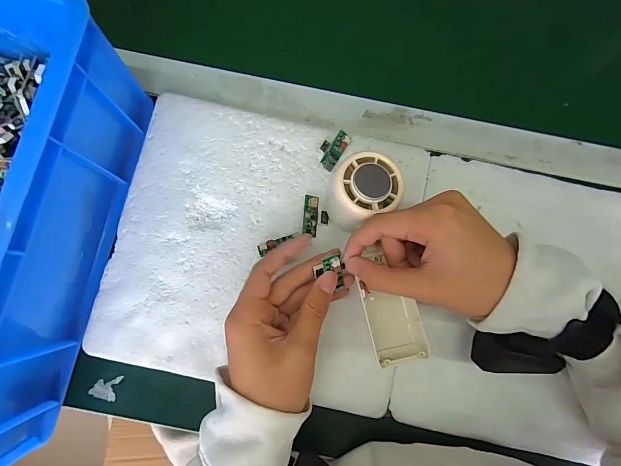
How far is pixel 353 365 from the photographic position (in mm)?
309

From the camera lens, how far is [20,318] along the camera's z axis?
0.23 m

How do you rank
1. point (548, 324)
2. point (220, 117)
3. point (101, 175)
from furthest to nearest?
point (220, 117)
point (101, 175)
point (548, 324)

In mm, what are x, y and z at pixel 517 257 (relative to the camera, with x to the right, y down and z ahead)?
(141, 17, 236)

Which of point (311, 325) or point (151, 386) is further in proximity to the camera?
point (151, 386)

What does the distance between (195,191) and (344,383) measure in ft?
0.72

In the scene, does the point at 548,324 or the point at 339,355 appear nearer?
the point at 548,324

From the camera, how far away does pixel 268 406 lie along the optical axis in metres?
0.23

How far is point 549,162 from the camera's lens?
0.35m

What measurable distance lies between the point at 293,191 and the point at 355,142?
7.7 centimetres

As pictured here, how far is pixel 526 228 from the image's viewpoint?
33.1 cm

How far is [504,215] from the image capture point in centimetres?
33.2

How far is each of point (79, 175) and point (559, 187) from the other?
42.6cm

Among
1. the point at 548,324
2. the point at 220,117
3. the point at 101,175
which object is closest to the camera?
the point at 548,324

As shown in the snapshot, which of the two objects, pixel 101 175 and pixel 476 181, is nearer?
pixel 101 175

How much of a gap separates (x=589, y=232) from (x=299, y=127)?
29.9 cm

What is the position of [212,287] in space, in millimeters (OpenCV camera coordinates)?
(-88, 49, 310)

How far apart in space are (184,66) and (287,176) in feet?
0.52

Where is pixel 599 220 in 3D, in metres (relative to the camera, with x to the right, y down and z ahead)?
(0.280, -0.012, 0.337)

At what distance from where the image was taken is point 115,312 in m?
0.31

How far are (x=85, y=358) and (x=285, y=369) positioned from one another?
0.19m

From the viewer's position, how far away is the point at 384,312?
0.28m

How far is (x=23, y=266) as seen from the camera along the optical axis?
221mm
